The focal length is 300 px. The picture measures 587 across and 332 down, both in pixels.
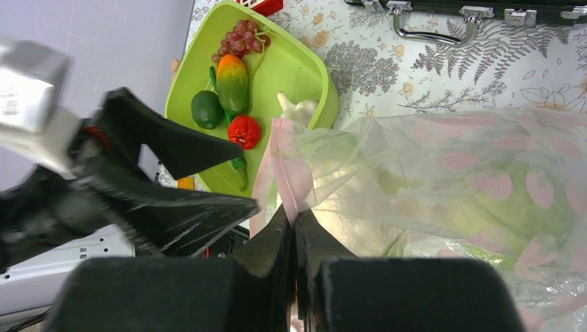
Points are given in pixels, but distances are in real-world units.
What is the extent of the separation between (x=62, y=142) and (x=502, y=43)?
0.431m

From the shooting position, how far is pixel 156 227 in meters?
0.205

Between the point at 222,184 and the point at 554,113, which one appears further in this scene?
the point at 222,184

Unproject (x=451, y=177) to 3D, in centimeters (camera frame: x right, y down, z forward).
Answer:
(16.7, 0.9, 32.1)

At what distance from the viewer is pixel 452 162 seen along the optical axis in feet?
1.072

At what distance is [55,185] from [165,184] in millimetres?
541

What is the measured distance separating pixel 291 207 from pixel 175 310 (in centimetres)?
9.1

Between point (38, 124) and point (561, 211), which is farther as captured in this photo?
point (561, 211)

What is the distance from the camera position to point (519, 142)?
12.08 inches

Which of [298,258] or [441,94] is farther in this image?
[441,94]

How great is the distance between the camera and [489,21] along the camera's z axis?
0.348 metres

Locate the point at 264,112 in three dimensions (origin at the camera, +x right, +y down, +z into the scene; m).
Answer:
(-0.059, -0.105, 0.551)

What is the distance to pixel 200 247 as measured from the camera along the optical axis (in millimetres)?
230

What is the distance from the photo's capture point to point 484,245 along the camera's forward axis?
0.992 ft

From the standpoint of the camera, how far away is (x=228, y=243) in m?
0.567

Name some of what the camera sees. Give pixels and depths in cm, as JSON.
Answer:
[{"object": "green pod", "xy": [239, 166], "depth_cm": 55.5}, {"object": "pink zipper", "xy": [285, 162], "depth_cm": 12.8}]

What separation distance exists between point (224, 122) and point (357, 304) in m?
0.604

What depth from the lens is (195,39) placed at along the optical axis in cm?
57.8
